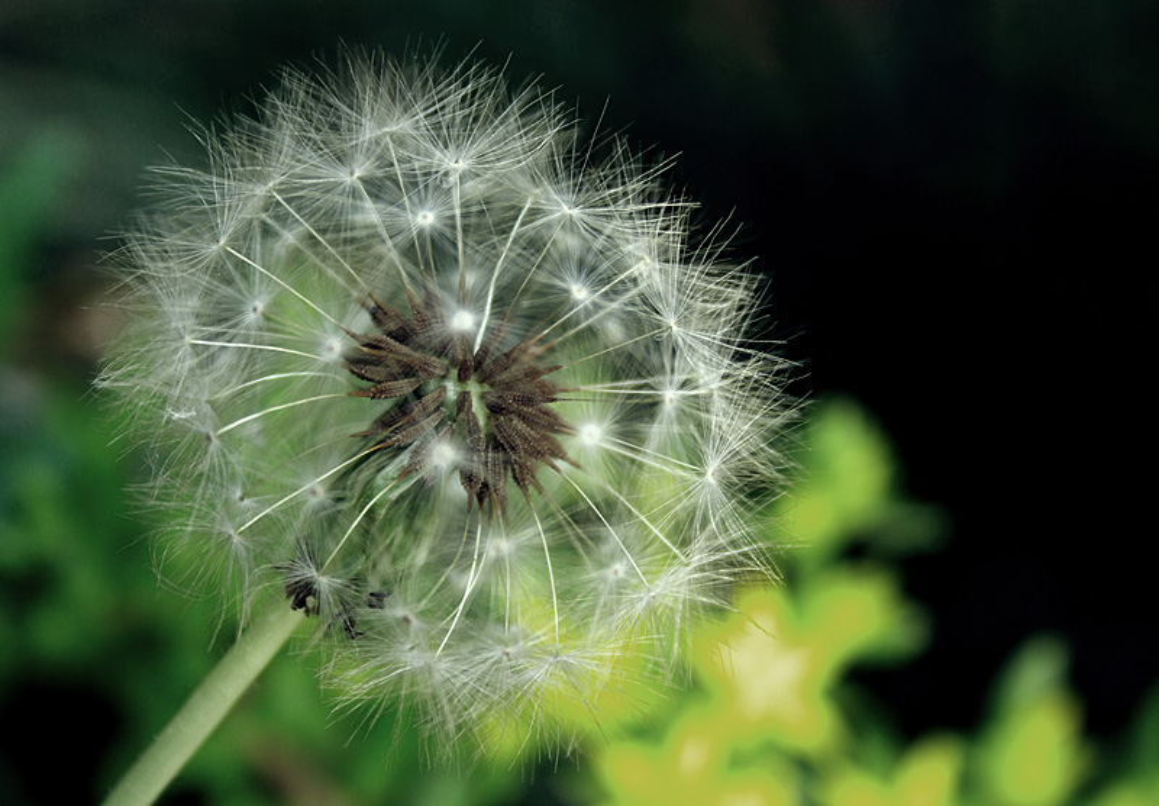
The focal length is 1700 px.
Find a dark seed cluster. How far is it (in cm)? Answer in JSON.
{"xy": [461, 397], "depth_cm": 10.3}
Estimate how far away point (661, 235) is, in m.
0.115
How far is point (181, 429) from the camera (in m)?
0.110
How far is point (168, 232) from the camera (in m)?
0.116
